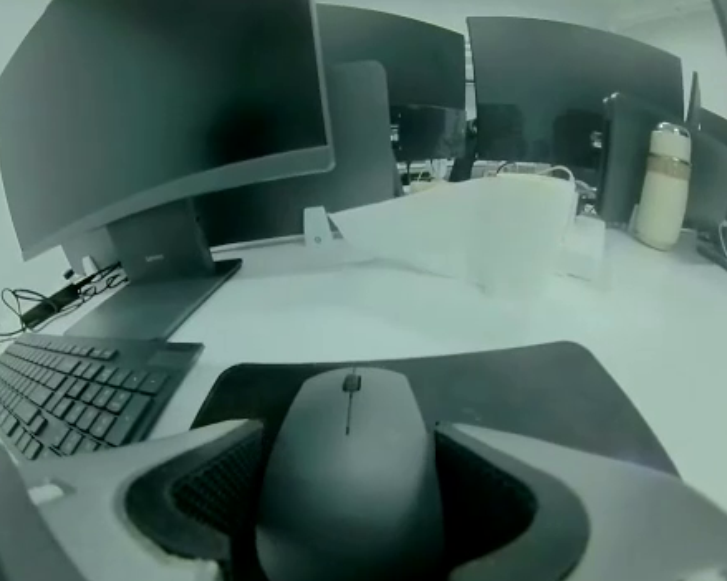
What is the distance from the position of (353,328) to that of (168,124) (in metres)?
0.224

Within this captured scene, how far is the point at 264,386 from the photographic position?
0.465 feet

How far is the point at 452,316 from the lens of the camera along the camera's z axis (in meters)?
0.195

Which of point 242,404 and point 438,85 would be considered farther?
point 438,85

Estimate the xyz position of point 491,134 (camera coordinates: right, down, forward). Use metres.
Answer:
(0.309, -0.373, 0.524)

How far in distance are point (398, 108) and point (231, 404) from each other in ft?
2.280

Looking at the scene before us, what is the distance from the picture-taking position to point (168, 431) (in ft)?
0.358

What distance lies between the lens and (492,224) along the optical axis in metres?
0.197

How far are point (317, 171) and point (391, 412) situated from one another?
0.159m

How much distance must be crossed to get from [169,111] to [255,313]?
0.622 feet

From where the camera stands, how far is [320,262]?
0.319 m

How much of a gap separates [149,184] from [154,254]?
5.96 inches

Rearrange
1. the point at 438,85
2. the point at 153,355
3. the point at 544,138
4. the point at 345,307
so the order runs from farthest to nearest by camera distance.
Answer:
the point at 438,85, the point at 544,138, the point at 345,307, the point at 153,355

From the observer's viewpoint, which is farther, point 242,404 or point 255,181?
point 255,181

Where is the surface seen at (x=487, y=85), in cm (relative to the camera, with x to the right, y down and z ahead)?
(29.6, -47.9, 47.1)

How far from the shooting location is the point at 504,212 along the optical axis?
187 mm

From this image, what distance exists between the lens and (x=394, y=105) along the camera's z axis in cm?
54.9

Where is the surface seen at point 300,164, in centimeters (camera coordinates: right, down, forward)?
(-4.3, -9.0, 16.4)

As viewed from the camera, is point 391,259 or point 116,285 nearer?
point 391,259

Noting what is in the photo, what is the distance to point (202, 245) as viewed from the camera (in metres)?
0.275

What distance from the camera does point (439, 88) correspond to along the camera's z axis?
55.7cm

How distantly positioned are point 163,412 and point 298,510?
0.114 meters

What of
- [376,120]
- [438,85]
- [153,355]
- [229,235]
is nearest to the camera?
[153,355]
